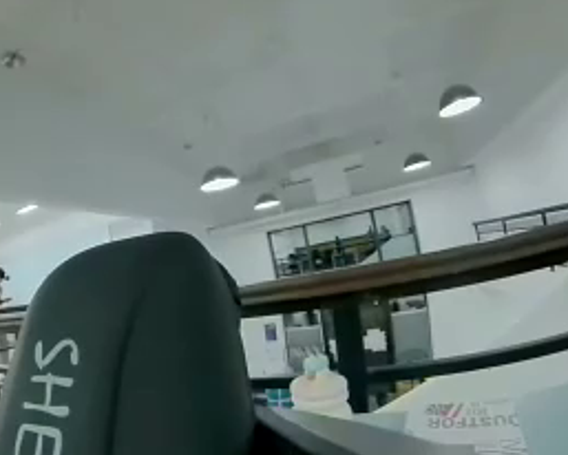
Can you tell if the surface at (14,98) is closer to the camera than the surface at (381,47)? (Y/N) Y
How far away from the viewer does the surface at (82,69) sit in m? roughly 3.07 m
Estimate how far from the lens the surface at (248,107) is. Give it in m. roughly 5.15 m
Which is nearer to us in this shot, the surface at (427,184) or the surface at (166,12)? the surface at (166,12)
